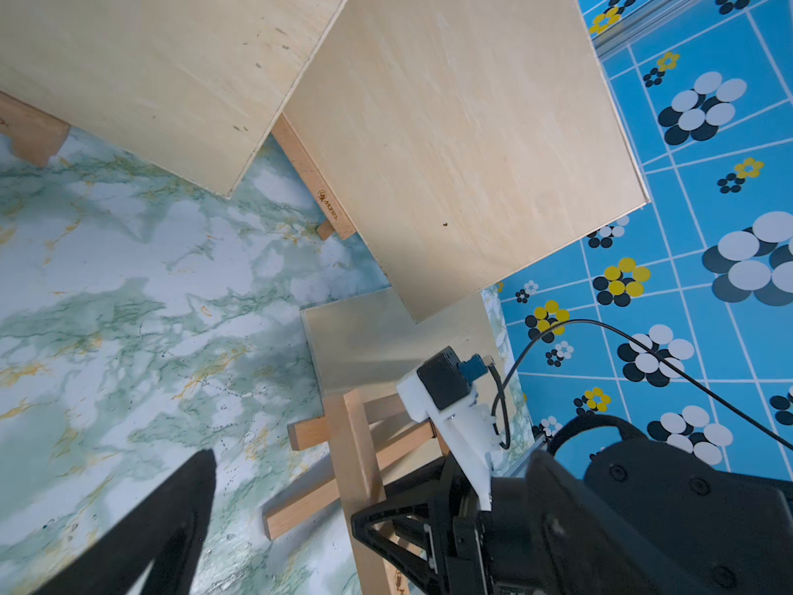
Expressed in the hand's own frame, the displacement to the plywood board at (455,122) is 10.1 cm right, 6.7 cm up and 34.0 cm forward.
